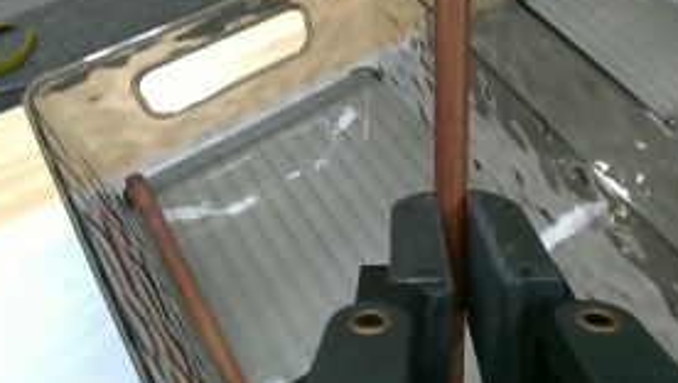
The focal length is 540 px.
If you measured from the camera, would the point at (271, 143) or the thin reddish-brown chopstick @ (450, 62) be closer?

thin reddish-brown chopstick @ (450, 62)

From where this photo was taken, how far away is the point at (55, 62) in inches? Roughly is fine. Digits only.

53

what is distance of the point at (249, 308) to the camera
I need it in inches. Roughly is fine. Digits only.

9

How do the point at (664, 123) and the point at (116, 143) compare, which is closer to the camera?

point at (664, 123)

